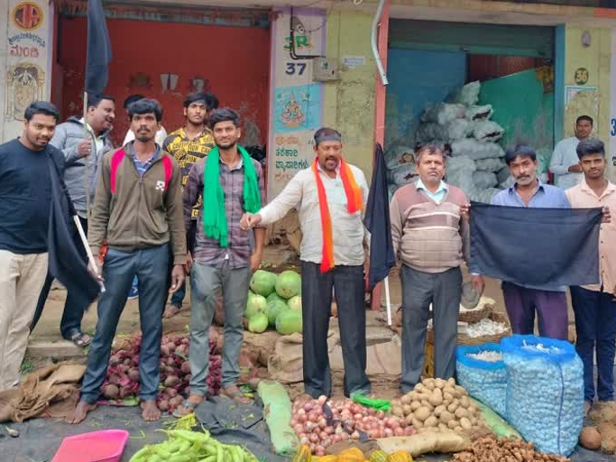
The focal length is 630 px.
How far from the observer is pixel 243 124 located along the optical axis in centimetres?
1079

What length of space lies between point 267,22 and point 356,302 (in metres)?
5.95

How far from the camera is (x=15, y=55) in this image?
7997 millimetres

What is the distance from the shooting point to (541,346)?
14.5 ft

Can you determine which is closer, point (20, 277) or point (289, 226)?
point (20, 277)

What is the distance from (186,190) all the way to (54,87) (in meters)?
5.73

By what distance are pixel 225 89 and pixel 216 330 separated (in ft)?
19.2

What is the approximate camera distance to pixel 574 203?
474cm

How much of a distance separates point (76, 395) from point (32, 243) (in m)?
1.18

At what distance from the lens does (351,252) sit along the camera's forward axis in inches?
187

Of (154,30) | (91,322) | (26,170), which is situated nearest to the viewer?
(26,170)

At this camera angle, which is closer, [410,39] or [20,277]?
[20,277]

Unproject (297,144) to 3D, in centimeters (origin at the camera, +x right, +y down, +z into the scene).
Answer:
(-15, -120, 878)

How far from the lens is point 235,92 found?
1070 centimetres

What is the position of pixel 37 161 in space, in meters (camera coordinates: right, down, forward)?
(-1.94, -0.49, 4.51)

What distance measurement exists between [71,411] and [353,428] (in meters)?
2.05

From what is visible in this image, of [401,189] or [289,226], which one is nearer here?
[401,189]

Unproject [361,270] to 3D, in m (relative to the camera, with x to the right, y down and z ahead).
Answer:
(0.41, 0.30, 4.83)

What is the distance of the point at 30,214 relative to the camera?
4.46m

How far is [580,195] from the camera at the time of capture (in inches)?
186

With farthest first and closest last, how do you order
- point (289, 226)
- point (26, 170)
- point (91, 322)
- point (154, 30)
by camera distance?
point (154, 30) > point (289, 226) > point (91, 322) > point (26, 170)

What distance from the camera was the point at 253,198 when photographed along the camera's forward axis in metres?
4.70

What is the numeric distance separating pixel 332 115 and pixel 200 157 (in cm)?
391
